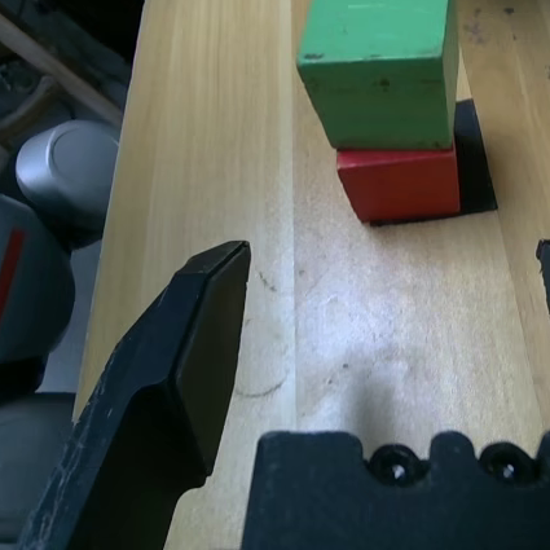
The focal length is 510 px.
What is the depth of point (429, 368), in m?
0.174
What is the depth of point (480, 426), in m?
0.161
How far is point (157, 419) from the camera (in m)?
0.081
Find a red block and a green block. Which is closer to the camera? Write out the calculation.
Red block: at (390, 184), depth ≈ 17.8 cm
Green block: at (378, 51), depth ≈ 13.4 cm
Comparison: 13.4 < 17.8
Closer to the camera: green block
